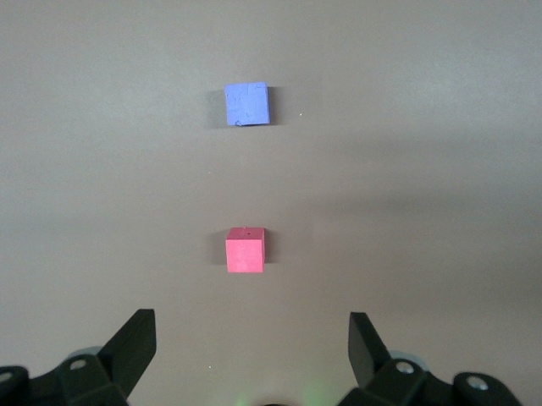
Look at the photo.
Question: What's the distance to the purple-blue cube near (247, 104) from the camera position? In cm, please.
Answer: ~48.3cm

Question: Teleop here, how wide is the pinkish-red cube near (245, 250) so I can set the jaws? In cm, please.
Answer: ~6.5cm

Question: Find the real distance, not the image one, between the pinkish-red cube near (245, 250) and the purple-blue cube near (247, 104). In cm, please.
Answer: ~23.2cm

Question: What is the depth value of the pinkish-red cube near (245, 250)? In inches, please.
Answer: ~21.4in

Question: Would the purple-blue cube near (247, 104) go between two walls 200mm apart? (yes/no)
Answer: yes

